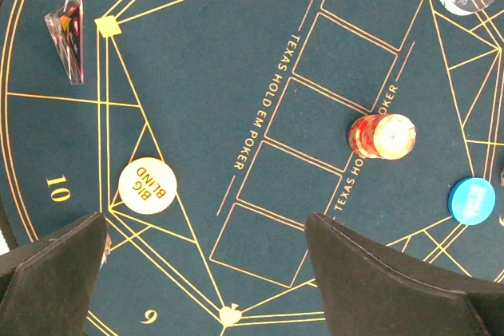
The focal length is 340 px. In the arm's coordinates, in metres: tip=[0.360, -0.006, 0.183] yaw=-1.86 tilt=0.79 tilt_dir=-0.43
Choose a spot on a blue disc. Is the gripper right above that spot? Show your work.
Blue disc: pixel (473, 193)
Where the gripper would land: (184, 176)
Error right in the picture ≈ 0.295 m
Error up in the picture ≈ -0.021 m
Picture right, in the arm's axes = (cos(yaw), sin(yaw)) = (cos(-1.86), sin(-1.86)) = (-0.285, -0.958)
Picture up, in the arm's axes = (-sin(yaw), cos(yaw)) = (0.958, -0.285)
Move = error right * picture right + error up * picture up = 0.295 * (-0.285, -0.958) + (-0.021) * (0.958, -0.285) = (-0.104, -0.277) m
Goal = tip + move = (0.360, -0.006) + (-0.104, -0.277) = (0.256, -0.283) m
Length of the move = sqrt((-0.104)^2 + (-0.277)^2) = 0.296 m
Lined up (within 0.02 m)? 0.296 >= 0.02, so no
